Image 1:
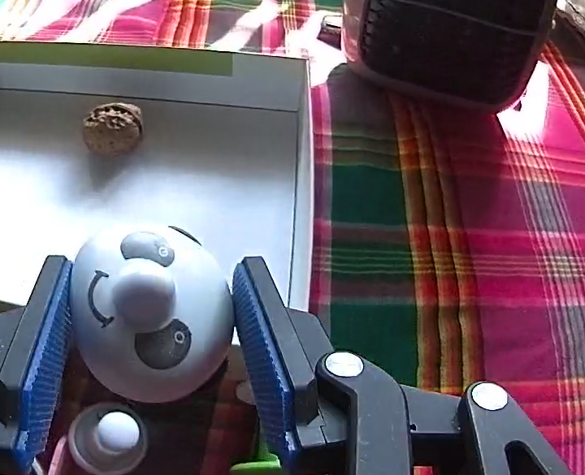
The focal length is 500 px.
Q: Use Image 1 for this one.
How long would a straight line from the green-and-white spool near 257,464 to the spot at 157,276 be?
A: Roughly 6.9 cm in a straight line.
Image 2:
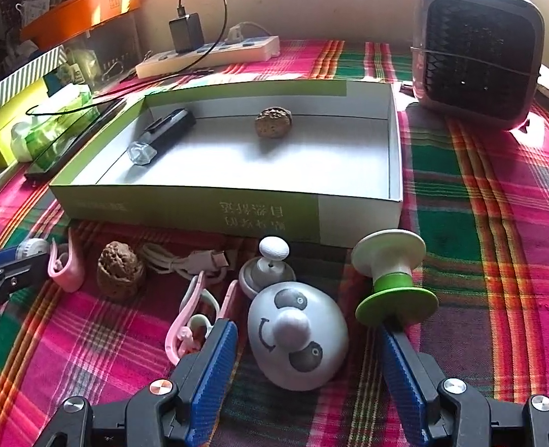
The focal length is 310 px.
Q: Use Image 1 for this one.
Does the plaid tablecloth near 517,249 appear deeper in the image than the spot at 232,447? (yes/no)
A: Yes.
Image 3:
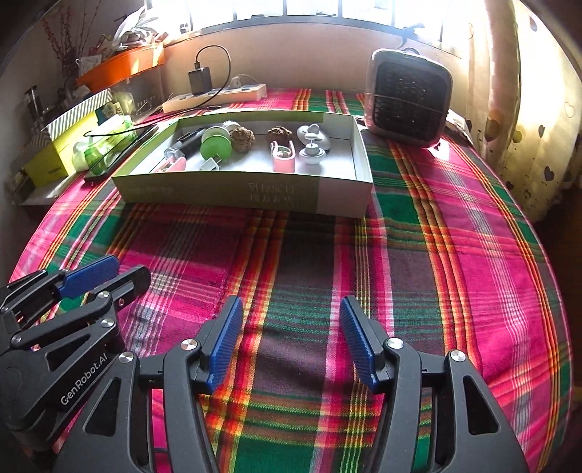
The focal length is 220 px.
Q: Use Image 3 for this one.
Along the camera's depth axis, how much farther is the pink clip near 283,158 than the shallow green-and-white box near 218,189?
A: Looks like 2.8 cm.
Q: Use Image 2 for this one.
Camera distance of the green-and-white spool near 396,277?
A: The green-and-white spool near 396,277 sits about 11.2 cm away.
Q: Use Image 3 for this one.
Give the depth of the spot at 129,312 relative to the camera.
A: The depth is 12.0 cm.
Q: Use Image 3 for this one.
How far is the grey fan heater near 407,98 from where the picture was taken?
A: Looks like 20.9 cm.
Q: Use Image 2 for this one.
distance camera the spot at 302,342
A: It's about 10.2 cm away.
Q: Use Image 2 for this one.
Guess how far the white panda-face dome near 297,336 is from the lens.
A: About 10.2 cm from the camera.
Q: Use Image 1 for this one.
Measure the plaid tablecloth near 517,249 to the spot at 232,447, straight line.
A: They're about 15.7 cm apart.
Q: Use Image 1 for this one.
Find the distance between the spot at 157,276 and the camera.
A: Looks like 10.3 cm.
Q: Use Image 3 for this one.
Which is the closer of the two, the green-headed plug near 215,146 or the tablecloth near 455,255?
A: The tablecloth is nearer the lens.
